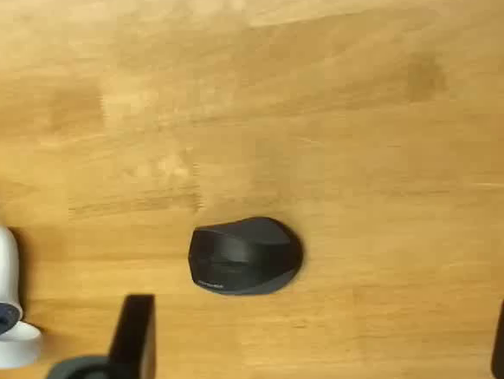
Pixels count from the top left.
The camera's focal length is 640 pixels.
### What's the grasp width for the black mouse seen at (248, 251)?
It's about 6.7 centimeters across.

